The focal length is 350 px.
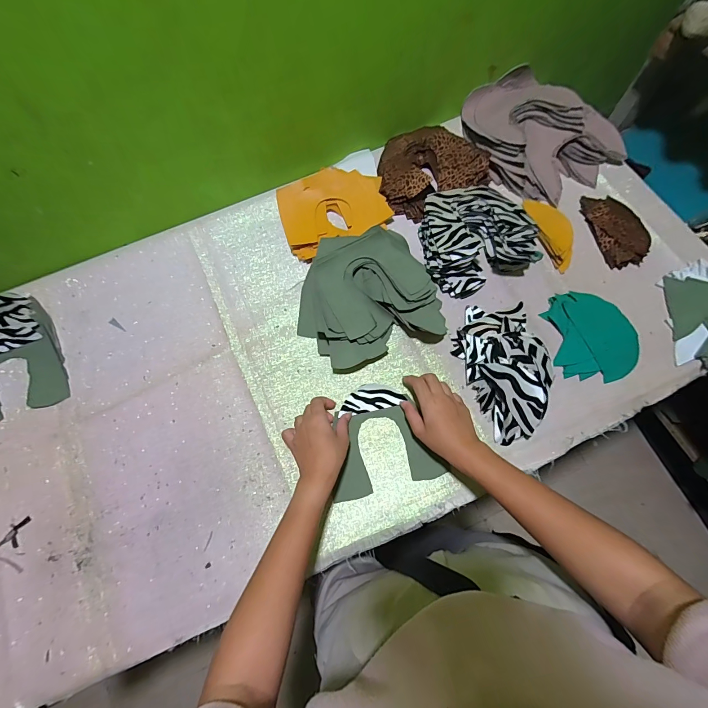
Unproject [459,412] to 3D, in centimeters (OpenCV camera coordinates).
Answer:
(13.4, 7.5, 44.5)

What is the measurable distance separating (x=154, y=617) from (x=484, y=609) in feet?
1.359

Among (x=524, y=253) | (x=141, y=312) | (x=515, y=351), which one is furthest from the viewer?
(x=141, y=312)

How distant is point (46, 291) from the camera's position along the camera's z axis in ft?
1.950

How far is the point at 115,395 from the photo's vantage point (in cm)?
53.3

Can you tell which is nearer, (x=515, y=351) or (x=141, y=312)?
(x=515, y=351)

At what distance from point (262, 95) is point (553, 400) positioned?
61.1 centimetres

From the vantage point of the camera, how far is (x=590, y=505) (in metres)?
1.049

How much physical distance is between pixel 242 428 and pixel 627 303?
0.619 metres

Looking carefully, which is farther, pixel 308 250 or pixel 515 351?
pixel 308 250

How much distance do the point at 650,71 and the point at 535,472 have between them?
0.850 m

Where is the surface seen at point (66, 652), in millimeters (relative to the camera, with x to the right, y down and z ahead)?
(-349, 363, 423)

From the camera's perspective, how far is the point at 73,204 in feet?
1.758

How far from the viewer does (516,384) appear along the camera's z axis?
0.473m

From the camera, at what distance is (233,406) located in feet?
1.713

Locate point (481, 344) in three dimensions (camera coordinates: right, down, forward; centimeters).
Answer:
(18.7, -1.4, 51.3)

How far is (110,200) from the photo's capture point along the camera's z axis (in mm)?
556

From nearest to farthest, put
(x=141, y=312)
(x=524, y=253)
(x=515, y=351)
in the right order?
(x=515, y=351) < (x=524, y=253) < (x=141, y=312)

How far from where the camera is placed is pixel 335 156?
2.113 feet

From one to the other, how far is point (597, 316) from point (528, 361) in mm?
154

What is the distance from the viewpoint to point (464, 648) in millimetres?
225

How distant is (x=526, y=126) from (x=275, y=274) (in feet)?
1.708
